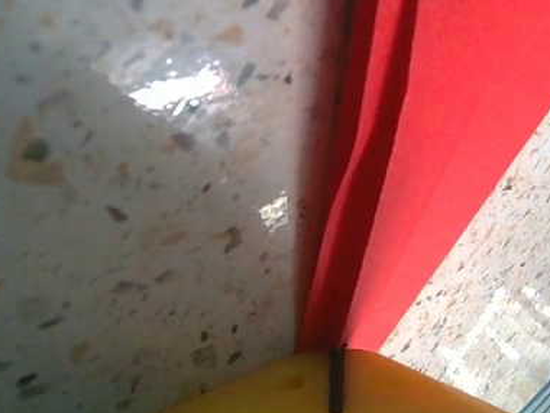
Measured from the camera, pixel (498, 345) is 17 centimetres away.
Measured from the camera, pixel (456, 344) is 14 centimetres away.
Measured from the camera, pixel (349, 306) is 8 centimetres away.
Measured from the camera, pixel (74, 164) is 5 centimetres away.
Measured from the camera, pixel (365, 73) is 6 centimetres away.
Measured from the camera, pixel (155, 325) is 6 centimetres away.
